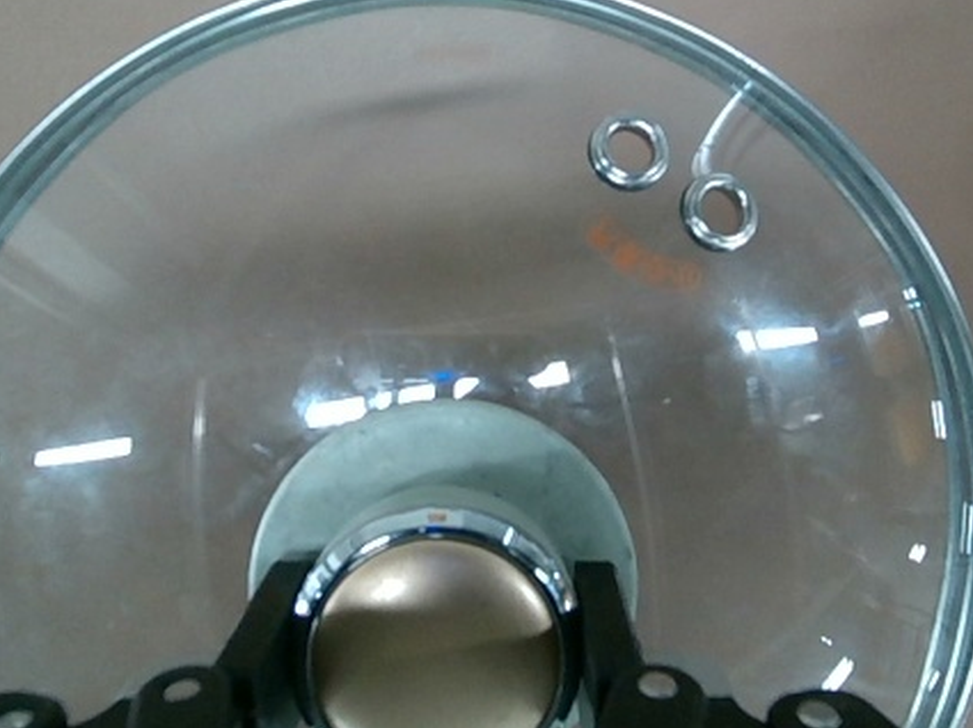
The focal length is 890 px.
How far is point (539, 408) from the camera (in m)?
0.245
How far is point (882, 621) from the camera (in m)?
0.211
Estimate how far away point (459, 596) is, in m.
0.133
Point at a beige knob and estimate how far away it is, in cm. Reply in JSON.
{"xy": [436, 646], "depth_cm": 13.2}
